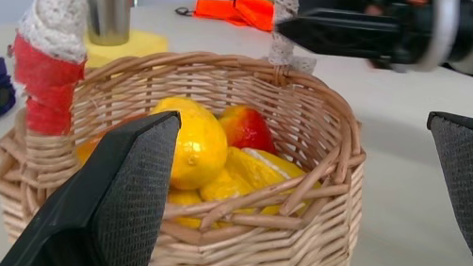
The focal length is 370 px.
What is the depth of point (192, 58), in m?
0.308
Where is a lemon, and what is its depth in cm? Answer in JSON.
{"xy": [197, 145], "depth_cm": 23.0}
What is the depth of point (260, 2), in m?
0.782
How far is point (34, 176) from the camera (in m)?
0.151
